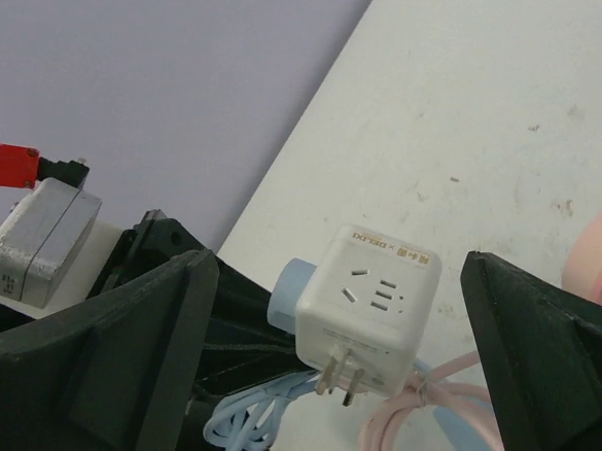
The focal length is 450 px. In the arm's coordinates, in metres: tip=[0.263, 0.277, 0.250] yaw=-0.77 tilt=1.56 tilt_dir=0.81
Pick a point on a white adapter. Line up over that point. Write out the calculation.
White adapter: pixel (363, 306)
Where the gripper would land: (594, 407)
Offset right in the image ≈ -0.024 m
Offset up in the image ≈ 0.006 m
Image right, in the arm's axes = (cos(yaw), sin(yaw)) = (cos(-0.77), sin(-0.77)) = (0.718, -0.696)
Image up, in the arm's axes = (-sin(yaw), cos(yaw)) = (0.696, 0.718)
Move = offset right × image right + offset up × image up = -0.024 × (0.718, -0.696) + 0.006 × (0.696, 0.718) = (-0.013, 0.021) m
Target = tip + move = (0.263, 0.277) + (-0.013, 0.021) = (0.250, 0.298) m
Length of the move = √((-0.013)² + 0.021²) = 0.025 m
Lined up before the move (within 0.02 m)? 0.025 ≥ 0.02, so no
